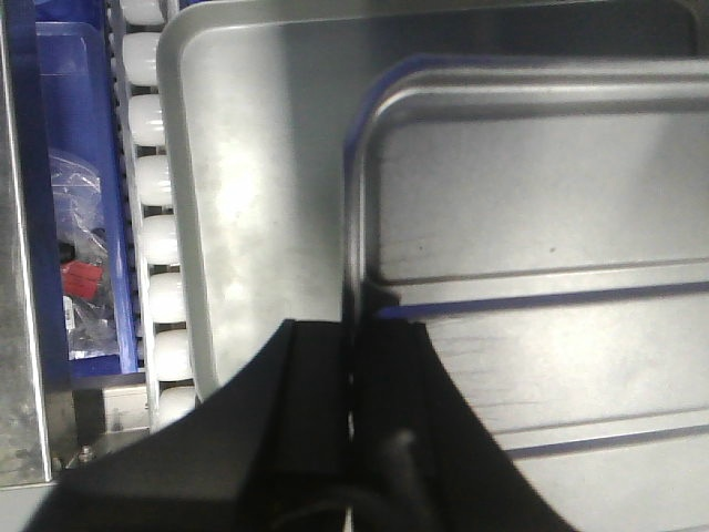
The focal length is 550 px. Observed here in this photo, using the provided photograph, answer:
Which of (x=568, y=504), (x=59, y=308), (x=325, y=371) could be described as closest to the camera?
(x=325, y=371)

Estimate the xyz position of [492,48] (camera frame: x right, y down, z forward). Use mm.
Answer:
(92, -119, 338)

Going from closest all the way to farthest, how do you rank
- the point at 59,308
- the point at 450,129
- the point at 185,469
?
the point at 185,469
the point at 450,129
the point at 59,308

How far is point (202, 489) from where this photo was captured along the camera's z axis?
58mm

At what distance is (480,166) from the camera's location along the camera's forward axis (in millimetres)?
121

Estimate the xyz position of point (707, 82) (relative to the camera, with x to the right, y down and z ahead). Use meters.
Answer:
(0.088, -0.038, 0.132)

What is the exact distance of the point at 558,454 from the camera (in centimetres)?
14.5

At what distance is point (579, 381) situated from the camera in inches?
5.48

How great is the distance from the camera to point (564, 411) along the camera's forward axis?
14.3 cm

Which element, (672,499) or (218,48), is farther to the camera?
(218,48)

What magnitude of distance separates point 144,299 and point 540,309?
0.249 metres

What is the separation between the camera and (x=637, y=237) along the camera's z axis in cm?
13.2

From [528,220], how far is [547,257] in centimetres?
1.1

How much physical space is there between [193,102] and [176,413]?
178 mm

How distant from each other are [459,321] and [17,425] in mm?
252

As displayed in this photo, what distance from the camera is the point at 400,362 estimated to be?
9.6 cm

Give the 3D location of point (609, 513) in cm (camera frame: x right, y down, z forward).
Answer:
(7.3, 7.4, 14.9)

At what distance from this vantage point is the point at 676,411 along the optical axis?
147mm

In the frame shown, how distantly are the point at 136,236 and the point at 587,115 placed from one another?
0.275 metres

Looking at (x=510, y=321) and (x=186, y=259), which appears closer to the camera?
(x=510, y=321)

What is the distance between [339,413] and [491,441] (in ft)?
0.074

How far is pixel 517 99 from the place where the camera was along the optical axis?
116 millimetres

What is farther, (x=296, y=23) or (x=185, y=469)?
(x=296, y=23)
